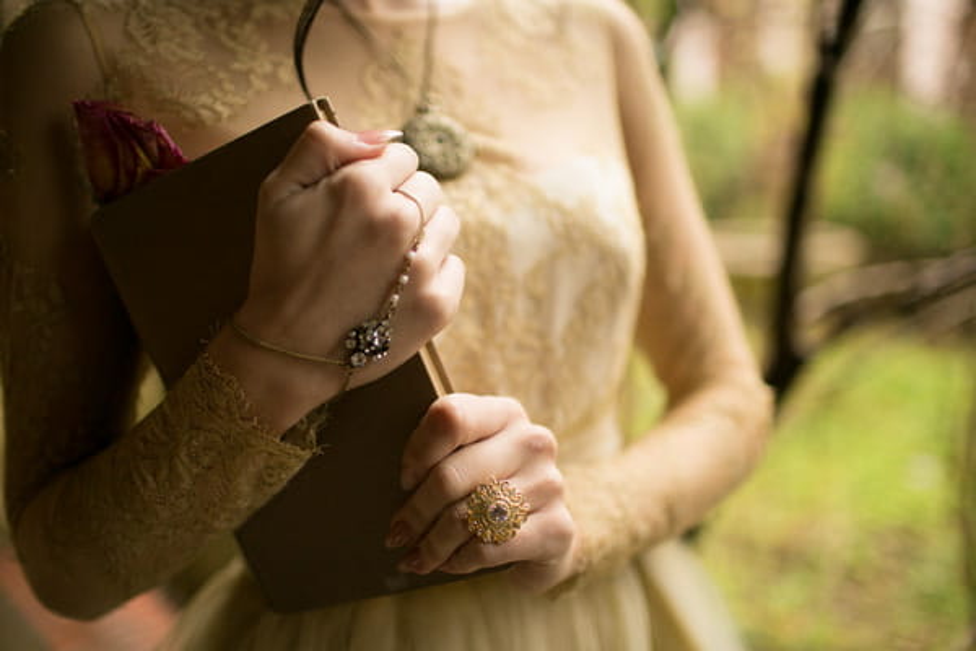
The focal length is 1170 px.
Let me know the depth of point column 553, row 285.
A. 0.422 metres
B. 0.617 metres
B
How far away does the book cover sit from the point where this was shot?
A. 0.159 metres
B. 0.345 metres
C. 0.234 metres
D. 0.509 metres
D
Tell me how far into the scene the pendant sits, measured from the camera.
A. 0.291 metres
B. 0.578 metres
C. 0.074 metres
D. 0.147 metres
B
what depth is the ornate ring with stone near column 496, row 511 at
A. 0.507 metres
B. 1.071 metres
A
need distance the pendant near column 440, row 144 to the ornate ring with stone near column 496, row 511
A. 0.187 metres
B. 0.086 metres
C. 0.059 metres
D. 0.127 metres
A
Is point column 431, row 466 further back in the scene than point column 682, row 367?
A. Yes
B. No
B
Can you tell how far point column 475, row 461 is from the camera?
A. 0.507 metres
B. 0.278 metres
A
